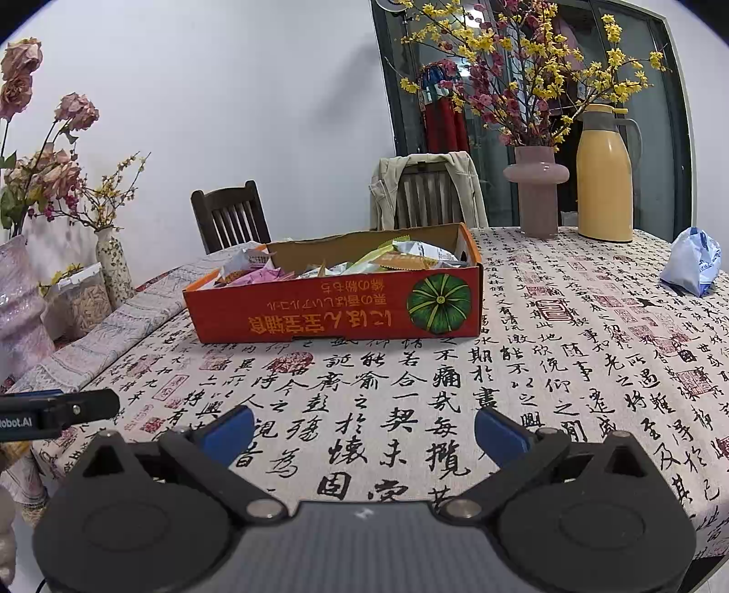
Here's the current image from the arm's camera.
### Along the viewing direction, how far away is the pink vase at pixel (538,192)? Answer in a sentence.
The depth is 23.8 inches.

### i need the depth for point (79,340)
Answer in a sentence.
Point (79,340) sits about 17.9 inches away.

### Answer this for the image: point (413,210) closer to the camera than the low red cardboard box at pixel (319,315)?
no

